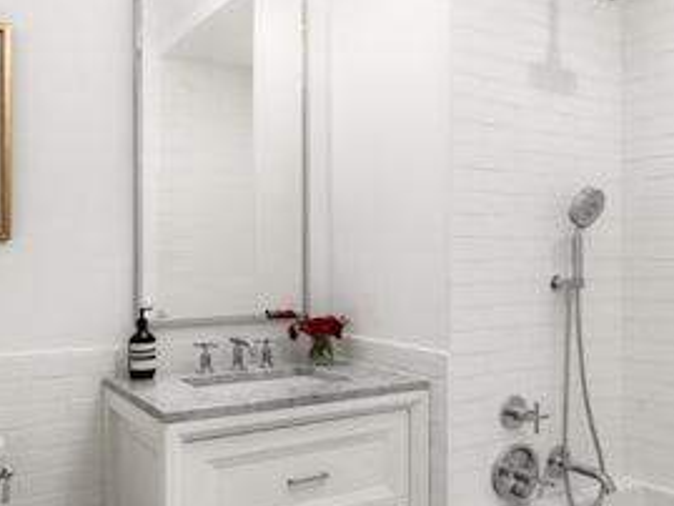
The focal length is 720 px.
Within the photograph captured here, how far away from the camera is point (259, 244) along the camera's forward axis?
8.32 ft

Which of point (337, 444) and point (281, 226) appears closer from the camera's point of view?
point (337, 444)

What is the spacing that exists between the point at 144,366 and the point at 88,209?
51cm

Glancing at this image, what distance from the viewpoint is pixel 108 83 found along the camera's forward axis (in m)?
2.29

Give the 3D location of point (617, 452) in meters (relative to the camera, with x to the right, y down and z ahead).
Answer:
(0.97, 0.68, 2.38)

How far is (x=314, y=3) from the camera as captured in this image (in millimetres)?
2642

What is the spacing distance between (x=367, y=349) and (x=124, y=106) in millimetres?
1095

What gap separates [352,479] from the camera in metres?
2.01

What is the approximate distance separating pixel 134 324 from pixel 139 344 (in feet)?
0.42

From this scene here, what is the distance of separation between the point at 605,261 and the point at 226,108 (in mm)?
1379

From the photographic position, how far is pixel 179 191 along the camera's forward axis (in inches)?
94.0

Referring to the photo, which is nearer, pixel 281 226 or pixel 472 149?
pixel 472 149

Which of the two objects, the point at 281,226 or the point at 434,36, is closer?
the point at 434,36

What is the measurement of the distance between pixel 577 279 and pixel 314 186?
99cm

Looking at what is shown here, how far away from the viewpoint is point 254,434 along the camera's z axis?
73.3 inches

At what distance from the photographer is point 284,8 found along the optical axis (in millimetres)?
2585

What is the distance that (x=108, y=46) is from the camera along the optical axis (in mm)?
2296

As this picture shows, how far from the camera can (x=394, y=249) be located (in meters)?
2.30

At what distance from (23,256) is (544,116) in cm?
162

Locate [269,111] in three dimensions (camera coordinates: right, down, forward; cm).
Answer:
(-23, -49, 256)

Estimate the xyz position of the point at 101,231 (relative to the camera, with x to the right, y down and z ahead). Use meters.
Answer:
(-0.71, -0.06, 2.27)
